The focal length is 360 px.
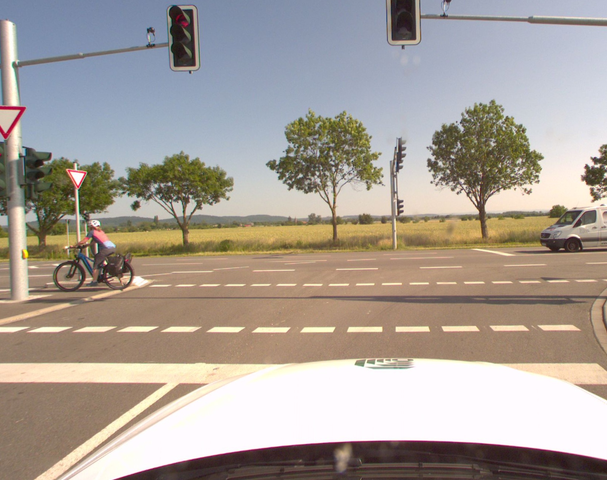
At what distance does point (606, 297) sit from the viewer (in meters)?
5.94

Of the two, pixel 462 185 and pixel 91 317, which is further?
pixel 462 185

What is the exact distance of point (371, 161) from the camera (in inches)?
1217

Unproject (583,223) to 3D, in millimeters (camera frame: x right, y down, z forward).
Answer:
(13420, -714, 14910)

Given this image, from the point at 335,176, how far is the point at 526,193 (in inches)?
697

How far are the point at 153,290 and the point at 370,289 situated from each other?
5305 mm

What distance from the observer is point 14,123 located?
9.31 metres

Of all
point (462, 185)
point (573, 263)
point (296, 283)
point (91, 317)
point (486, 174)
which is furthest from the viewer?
point (462, 185)

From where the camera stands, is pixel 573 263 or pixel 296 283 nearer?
pixel 296 283

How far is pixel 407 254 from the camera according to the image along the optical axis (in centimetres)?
1936

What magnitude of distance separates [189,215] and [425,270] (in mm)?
30351

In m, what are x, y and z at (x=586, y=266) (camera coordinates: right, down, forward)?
(9.35, 0.91, 10.30)

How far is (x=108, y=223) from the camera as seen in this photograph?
33.6ft

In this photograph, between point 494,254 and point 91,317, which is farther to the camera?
point 494,254

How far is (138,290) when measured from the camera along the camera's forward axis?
33.0ft

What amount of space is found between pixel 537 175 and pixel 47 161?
3141 centimetres

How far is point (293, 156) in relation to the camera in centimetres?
3650

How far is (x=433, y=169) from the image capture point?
33756mm

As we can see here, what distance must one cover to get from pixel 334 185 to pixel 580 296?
28.0 metres

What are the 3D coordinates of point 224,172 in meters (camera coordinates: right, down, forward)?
(-7.66, -6.86, 39.29)

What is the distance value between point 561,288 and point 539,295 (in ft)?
3.34

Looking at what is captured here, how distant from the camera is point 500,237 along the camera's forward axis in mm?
30616

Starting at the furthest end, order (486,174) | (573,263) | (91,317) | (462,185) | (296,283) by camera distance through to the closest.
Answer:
(462,185) → (486,174) → (573,263) → (296,283) → (91,317)
